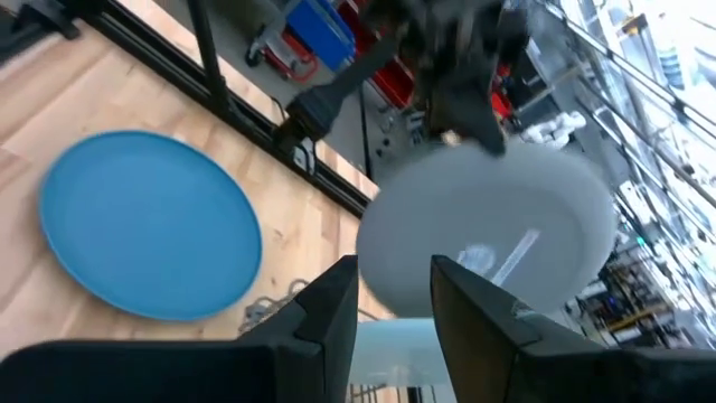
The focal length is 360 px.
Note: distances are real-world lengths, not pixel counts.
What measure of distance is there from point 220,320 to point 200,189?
0.193m

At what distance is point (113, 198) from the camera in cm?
42.3

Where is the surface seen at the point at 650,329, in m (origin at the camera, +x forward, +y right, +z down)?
(4.418, 3.609, 1.559)

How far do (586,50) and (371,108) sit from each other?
3.200 metres

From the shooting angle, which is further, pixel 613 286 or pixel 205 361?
pixel 613 286

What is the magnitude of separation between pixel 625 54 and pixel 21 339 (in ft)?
19.588

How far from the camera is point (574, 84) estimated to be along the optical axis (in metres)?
4.987

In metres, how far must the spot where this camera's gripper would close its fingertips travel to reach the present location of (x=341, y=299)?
0.039

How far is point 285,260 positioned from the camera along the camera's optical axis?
1.958 feet

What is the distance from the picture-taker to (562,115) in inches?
125.46

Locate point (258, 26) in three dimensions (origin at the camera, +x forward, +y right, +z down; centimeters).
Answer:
(280.1, -78.6, -138.7)

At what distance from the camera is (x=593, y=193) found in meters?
0.321

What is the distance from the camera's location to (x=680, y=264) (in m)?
4.399

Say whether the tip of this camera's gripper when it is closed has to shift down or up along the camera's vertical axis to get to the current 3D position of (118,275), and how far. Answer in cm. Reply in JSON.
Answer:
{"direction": "down", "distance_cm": 5.9}

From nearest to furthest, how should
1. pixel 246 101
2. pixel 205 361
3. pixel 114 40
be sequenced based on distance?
1. pixel 205 361
2. pixel 114 40
3. pixel 246 101

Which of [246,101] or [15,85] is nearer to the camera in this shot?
[15,85]

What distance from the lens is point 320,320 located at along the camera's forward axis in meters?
0.064

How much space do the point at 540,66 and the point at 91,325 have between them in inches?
223.89

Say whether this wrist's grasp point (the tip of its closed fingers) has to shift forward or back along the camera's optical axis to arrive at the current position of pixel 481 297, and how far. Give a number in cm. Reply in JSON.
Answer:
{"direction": "back", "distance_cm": 3.4}

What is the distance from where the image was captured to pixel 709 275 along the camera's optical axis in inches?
167.72

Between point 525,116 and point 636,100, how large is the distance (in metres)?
1.638

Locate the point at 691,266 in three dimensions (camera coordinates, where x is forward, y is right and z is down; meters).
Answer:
(4.357, 4.062, 0.771)

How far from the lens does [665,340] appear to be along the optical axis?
4.342m

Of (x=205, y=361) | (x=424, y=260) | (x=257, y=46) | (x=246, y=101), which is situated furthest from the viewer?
(x=257, y=46)

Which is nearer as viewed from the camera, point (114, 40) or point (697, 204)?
point (114, 40)

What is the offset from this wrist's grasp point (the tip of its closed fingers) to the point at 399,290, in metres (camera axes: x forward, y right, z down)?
(0.262, 0.031, 0.071)

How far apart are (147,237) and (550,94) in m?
5.658
